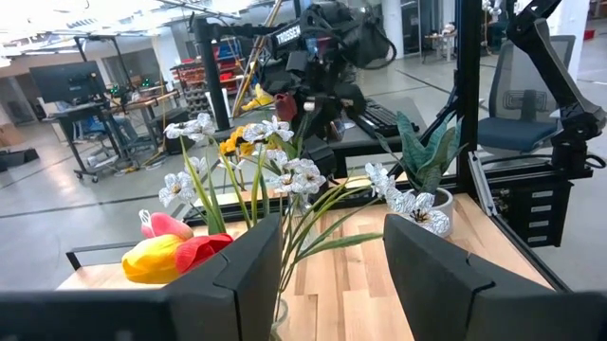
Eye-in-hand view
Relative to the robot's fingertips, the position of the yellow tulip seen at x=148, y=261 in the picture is lower.
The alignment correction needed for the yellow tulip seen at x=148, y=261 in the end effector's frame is 109 mm left and 62 mm down.
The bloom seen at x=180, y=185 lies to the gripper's left.
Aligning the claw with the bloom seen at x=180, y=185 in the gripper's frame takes 139 mm left and 62 mm down.
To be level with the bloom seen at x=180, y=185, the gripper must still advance 193 mm.
